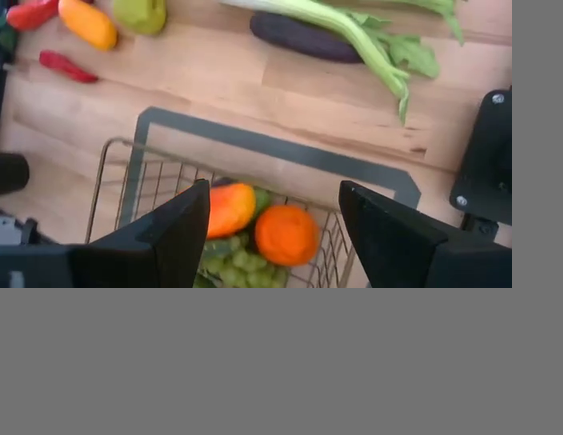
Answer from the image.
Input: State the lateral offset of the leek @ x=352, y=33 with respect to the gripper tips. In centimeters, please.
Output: right by 9.8 centimetres
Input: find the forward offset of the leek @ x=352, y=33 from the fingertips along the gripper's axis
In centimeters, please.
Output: 21.9 centimetres
